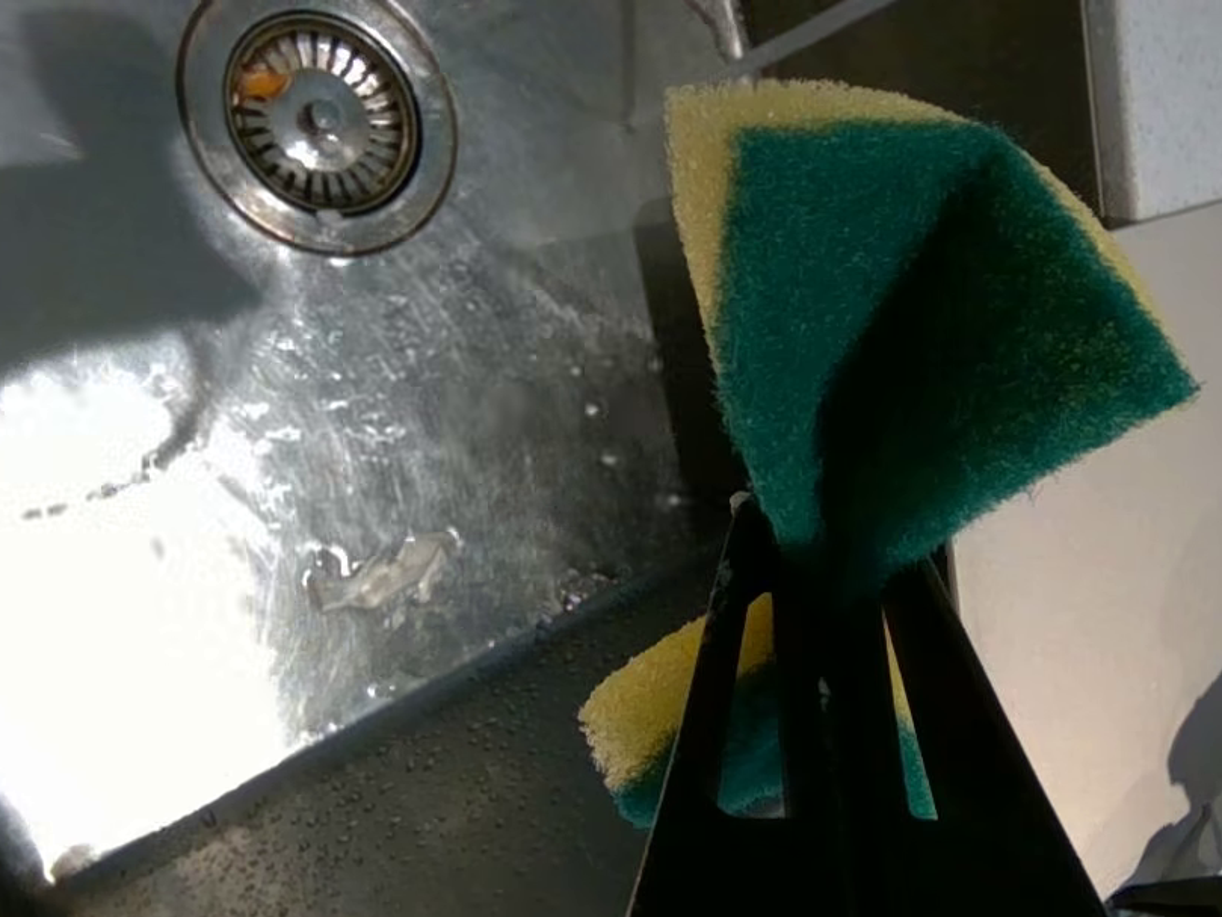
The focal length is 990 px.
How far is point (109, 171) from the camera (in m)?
0.39
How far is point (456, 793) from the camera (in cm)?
42.0
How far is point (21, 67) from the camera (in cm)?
36.6
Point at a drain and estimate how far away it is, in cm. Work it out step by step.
Position in the image: (316, 111)
Edges: (188, 127), (452, 127)
Size in pixels = 452 - 188 = 264 px
Real size ≈ 11.1 cm
Distance from the camera = focal length · real size / size in pixels = 990 · 11.1 / 264 = 41.6 cm
